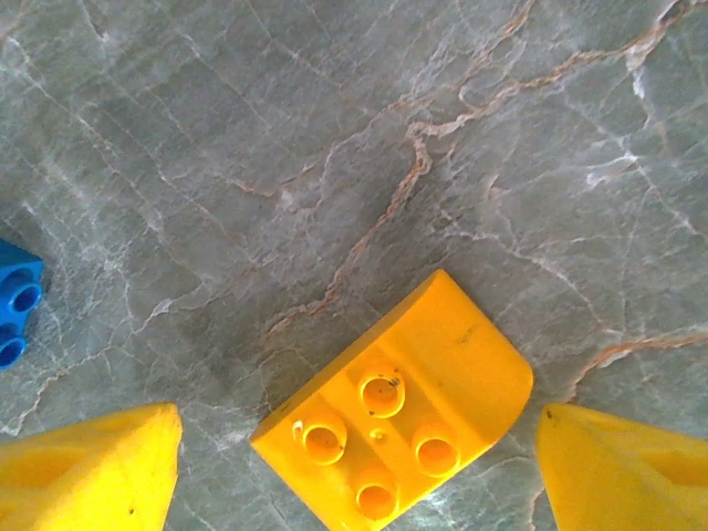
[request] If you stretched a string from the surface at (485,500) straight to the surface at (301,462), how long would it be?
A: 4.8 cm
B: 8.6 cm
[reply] A
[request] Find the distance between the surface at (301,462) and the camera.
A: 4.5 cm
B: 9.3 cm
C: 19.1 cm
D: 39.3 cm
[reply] B
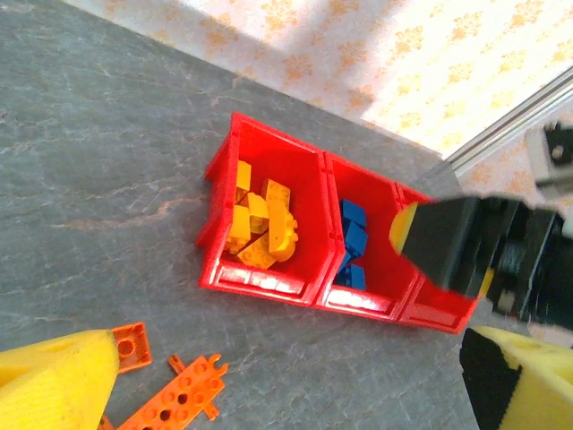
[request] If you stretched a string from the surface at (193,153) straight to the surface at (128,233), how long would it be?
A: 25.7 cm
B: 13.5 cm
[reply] B
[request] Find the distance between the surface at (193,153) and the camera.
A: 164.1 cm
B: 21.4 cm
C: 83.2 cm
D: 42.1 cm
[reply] D
